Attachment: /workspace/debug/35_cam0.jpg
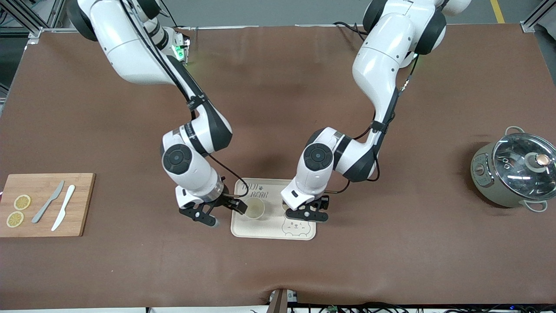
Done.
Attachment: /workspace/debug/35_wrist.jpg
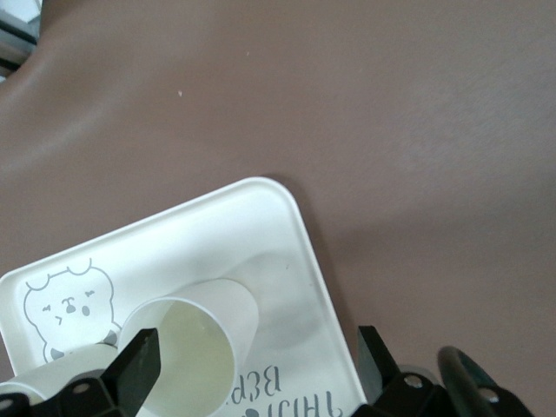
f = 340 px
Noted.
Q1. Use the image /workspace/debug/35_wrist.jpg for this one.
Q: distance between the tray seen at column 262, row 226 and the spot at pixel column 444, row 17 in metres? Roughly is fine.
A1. 0.20 meters

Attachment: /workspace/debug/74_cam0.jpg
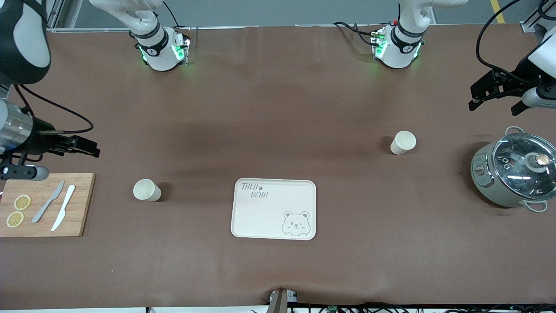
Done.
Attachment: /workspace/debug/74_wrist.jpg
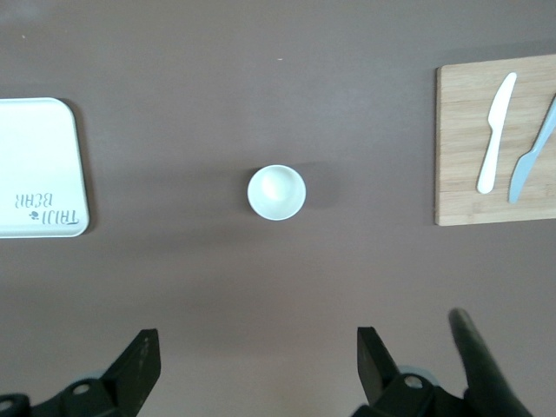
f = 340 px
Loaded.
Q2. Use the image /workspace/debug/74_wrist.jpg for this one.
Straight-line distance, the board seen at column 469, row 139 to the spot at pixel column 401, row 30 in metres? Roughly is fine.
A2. 0.19 meters

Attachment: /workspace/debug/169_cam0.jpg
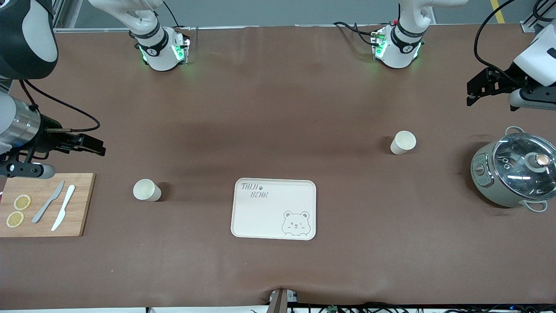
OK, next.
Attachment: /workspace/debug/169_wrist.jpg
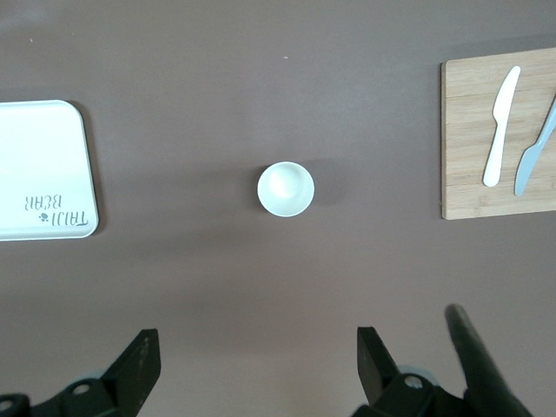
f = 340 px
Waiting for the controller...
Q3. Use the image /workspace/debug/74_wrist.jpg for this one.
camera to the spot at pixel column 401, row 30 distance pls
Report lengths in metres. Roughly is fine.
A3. 0.48 meters

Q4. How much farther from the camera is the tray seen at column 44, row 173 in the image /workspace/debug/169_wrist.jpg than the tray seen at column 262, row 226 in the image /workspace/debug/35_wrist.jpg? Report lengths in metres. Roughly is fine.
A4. 0.28 meters

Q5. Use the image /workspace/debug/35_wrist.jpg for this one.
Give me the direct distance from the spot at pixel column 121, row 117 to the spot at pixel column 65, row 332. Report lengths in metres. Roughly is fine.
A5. 0.21 meters

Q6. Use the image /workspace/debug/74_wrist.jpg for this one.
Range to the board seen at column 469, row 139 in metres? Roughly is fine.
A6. 0.50 meters

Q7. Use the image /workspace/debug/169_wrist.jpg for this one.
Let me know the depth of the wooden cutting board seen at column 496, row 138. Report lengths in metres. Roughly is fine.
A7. 0.50 meters

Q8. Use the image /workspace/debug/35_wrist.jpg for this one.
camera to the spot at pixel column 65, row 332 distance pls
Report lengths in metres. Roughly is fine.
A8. 0.31 meters

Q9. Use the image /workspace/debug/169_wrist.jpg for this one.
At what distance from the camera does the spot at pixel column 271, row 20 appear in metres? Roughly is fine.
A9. 0.49 meters

